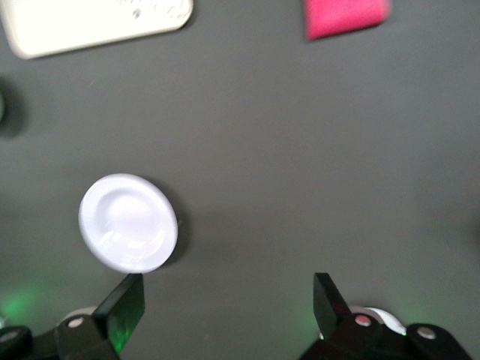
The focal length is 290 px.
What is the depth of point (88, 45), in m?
0.560
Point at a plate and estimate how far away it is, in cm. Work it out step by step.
Location: (127, 220)
Edges: (91, 186), (165, 260)
Size in the image = √((165 − 91)² + (260 − 186)²) = 105 px
True size ≈ 22.0 cm
Distance from the camera = focal length × true size ÷ size in the image = 290 × 22.0 ÷ 105 = 60.8 cm
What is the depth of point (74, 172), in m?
0.642
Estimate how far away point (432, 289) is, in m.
0.566
